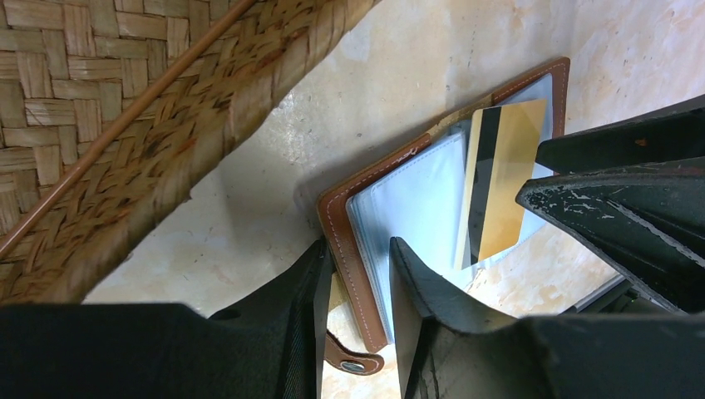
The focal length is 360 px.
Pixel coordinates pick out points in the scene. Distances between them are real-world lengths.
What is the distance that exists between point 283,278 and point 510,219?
0.470 feet

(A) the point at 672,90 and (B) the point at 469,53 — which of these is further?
(A) the point at 672,90

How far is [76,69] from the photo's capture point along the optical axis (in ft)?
0.291

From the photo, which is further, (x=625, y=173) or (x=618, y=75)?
(x=618, y=75)

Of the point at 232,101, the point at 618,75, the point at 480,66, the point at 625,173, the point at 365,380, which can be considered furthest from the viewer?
the point at 618,75

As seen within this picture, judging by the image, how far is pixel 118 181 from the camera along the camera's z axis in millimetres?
83

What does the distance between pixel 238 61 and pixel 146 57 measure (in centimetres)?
3.2

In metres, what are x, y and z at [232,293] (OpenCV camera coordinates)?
(-0.049, 0.036, 0.139)

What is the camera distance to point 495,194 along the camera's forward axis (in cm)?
18.2

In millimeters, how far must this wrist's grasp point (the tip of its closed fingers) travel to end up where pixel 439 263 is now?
52

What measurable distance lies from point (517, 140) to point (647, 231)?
0.218 feet

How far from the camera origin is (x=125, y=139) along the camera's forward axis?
0.309 ft

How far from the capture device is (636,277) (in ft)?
0.478

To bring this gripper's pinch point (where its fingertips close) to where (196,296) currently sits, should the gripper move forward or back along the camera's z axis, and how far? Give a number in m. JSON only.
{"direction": "back", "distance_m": 0.018}

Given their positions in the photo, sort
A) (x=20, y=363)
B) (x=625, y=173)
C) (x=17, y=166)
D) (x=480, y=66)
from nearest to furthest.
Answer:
(x=20, y=363)
(x=17, y=166)
(x=625, y=173)
(x=480, y=66)

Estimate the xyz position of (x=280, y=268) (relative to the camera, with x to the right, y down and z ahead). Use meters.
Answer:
(-0.032, 0.028, 0.146)

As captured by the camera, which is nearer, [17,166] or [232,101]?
[232,101]

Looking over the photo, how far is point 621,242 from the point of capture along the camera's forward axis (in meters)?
0.151

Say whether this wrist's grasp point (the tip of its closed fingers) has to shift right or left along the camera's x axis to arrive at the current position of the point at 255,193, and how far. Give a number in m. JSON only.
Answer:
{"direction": "left", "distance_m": 0.037}

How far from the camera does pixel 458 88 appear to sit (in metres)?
0.161

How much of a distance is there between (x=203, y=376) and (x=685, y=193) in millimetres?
161

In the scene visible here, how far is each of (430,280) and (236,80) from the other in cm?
6.8

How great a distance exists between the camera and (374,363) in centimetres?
19.9

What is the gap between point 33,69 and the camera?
85mm

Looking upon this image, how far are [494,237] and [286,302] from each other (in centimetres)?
14.5

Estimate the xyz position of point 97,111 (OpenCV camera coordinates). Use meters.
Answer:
(-0.069, -0.023, 0.094)

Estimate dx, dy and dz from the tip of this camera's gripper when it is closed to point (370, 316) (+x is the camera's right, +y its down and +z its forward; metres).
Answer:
(0.006, 0.036, 0.019)
